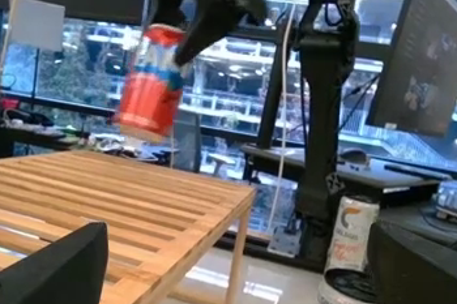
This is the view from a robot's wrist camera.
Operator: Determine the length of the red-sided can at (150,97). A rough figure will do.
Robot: ~12 cm
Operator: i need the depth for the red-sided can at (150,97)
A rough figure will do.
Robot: ~44 cm
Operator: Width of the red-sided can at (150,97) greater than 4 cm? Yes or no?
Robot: yes
